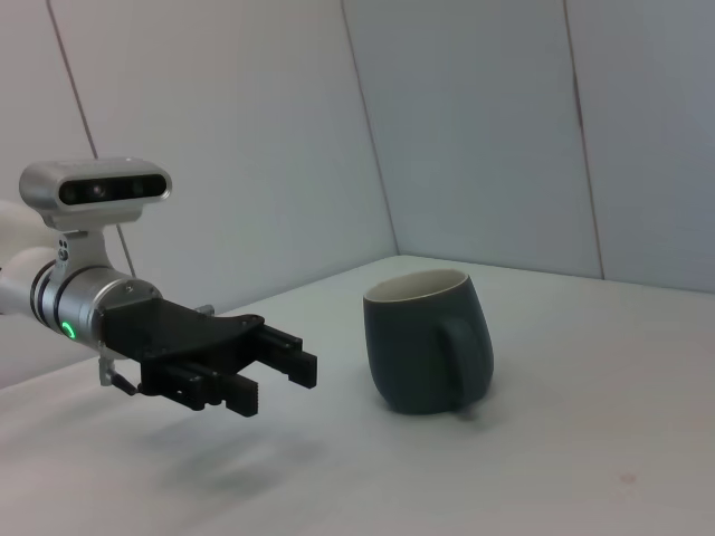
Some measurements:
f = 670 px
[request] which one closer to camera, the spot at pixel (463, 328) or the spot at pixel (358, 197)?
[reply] spot at pixel (463, 328)
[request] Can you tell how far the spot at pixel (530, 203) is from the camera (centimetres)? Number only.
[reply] 77.1
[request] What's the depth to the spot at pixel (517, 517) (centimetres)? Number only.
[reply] 35.8
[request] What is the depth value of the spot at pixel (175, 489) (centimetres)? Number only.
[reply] 46.8
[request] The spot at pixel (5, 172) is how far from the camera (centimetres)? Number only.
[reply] 82.6
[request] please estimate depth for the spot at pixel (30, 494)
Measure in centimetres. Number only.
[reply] 51.2
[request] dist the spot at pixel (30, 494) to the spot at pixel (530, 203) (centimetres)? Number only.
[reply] 56.4
